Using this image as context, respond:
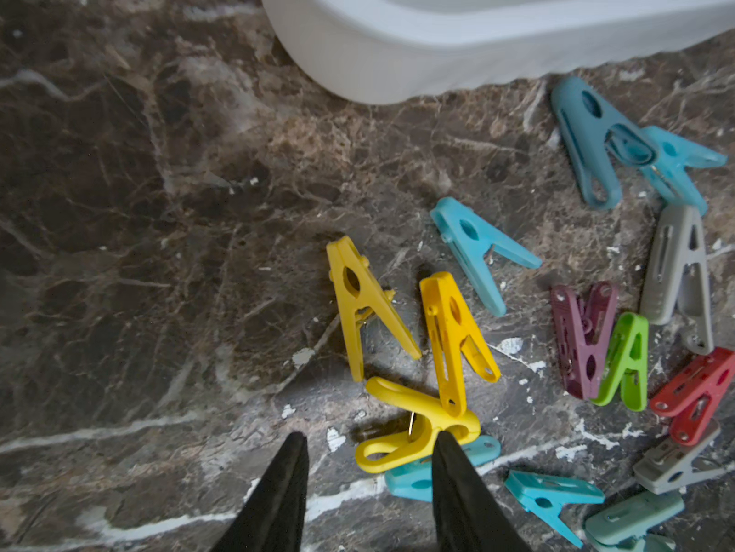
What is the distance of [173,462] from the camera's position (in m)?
0.125

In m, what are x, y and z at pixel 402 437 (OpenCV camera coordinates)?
(0.016, 0.069, 0.141)

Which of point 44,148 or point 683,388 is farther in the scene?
point 683,388

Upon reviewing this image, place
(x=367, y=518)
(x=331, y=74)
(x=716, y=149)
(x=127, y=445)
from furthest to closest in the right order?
(x=716, y=149) > (x=367, y=518) > (x=127, y=445) > (x=331, y=74)

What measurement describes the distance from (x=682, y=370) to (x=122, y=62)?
307mm

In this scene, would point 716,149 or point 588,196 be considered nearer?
point 588,196

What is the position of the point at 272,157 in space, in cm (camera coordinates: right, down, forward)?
(-3.8, -4.4, 12.2)

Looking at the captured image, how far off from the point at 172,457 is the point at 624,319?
22.4cm

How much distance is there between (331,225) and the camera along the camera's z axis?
130 millimetres

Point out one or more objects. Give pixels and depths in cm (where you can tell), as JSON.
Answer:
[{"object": "yellow clothespin", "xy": [413, 429], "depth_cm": 14.2}, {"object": "box wall", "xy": [409, 58]}]

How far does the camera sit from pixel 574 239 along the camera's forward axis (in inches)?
6.14

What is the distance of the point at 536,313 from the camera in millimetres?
156

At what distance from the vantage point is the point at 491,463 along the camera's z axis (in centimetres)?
15.9

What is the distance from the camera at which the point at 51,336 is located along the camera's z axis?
112mm

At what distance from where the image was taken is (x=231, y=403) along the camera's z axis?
5.03 inches

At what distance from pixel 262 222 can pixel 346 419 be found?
3.48 inches

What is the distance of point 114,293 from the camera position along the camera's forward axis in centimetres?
11.5
